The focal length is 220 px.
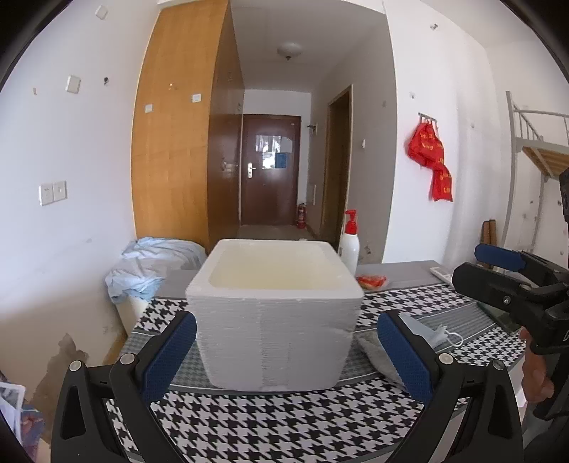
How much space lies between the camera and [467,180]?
141.9 cm

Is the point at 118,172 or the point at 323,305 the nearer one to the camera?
the point at 323,305

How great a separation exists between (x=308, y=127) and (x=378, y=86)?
2157 millimetres

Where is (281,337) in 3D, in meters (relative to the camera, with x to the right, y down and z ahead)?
(-0.005, 0.092, 0.214)

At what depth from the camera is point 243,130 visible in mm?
3412

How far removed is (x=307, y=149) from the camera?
12.028ft

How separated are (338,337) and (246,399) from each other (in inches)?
6.05

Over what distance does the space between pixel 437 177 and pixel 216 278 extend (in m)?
1.736

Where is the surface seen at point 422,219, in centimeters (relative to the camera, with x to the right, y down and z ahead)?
(108.1, -22.8, 148.3)

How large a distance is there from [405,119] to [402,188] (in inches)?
20.82

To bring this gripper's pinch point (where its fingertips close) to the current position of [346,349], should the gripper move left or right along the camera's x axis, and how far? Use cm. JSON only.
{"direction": "right", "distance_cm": 7.1}

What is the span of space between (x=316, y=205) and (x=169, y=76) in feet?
8.782

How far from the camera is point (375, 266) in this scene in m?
0.663

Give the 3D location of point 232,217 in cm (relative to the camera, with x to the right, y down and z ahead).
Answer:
(-69.9, -39.1, 276.0)

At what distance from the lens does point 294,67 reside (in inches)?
90.10

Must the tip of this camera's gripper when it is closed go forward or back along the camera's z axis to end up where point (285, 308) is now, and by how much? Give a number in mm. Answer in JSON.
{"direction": "forward", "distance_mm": 71}

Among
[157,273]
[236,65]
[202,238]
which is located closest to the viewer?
[157,273]

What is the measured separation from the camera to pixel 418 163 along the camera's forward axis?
131.7cm

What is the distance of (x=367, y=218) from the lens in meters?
1.798

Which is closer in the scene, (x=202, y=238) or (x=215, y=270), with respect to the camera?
(x=215, y=270)

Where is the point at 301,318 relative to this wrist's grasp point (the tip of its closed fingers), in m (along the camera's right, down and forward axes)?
(0.015, 0.034, 0.076)

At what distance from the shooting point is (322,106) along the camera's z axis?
2.814m

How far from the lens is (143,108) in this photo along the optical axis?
105.1cm

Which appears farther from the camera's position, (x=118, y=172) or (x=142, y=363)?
(x=118, y=172)

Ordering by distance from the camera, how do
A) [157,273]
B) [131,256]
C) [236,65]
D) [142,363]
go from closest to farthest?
[142,363], [157,273], [131,256], [236,65]

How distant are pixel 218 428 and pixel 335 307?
0.685 ft

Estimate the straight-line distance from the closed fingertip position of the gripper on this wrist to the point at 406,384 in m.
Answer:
0.083
